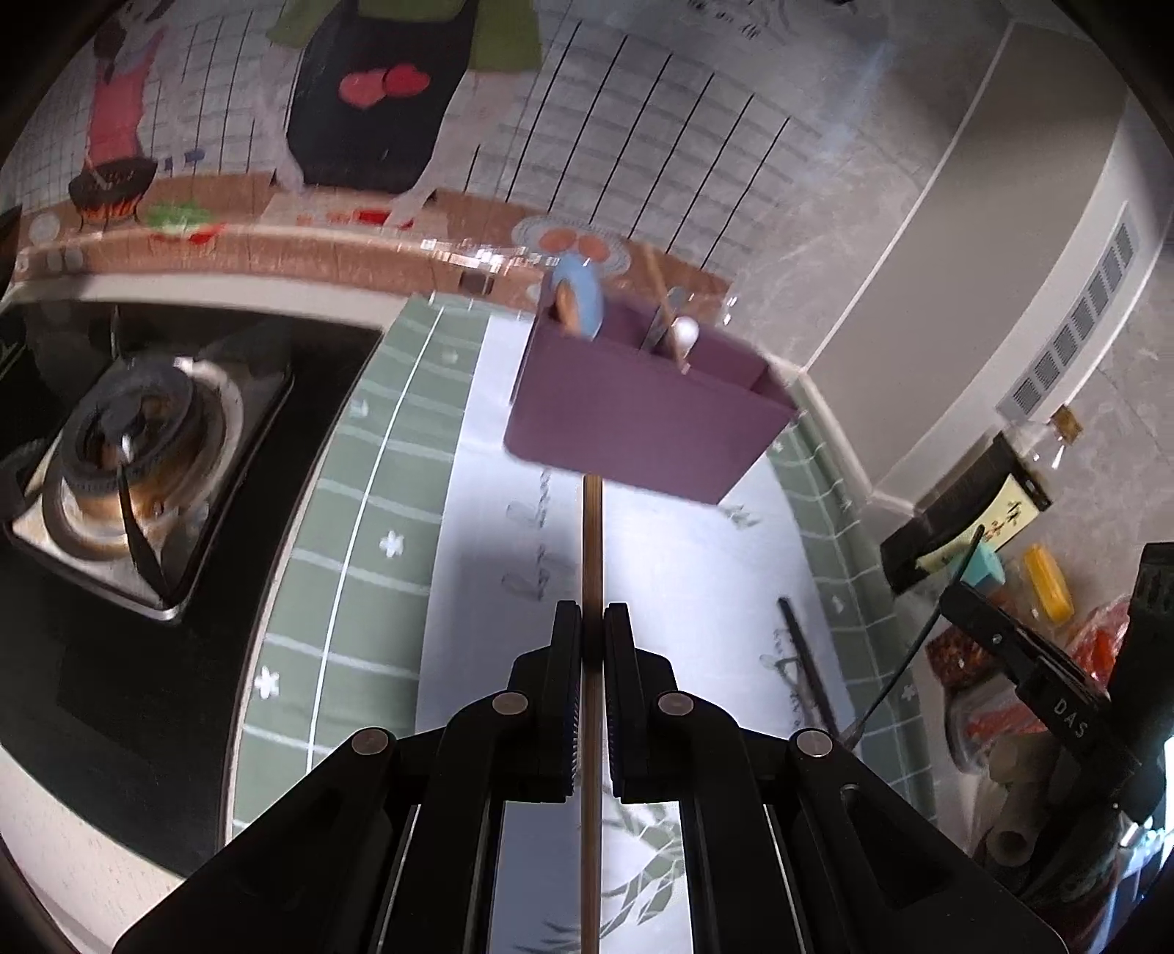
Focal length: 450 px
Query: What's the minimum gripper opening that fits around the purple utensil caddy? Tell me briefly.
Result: 12.7 centimetres
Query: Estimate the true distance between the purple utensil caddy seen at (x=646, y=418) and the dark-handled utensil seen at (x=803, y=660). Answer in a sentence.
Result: My estimate is 20.9 centimetres.
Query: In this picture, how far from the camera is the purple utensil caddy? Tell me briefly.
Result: Around 28.4 centimetres.
